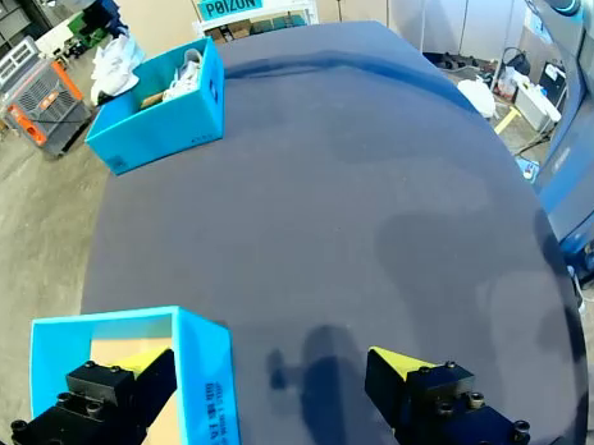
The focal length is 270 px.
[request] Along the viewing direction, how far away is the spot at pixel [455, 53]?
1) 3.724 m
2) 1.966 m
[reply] 2
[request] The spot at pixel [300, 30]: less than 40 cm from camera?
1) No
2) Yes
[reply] 1
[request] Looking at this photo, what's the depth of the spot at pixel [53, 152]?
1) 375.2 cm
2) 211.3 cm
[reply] 2
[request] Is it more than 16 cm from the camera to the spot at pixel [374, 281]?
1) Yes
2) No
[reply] 1
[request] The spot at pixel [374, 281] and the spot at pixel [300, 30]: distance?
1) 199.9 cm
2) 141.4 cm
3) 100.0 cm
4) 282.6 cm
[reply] 3
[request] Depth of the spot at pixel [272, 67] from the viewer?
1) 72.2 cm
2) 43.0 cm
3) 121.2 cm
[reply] 1
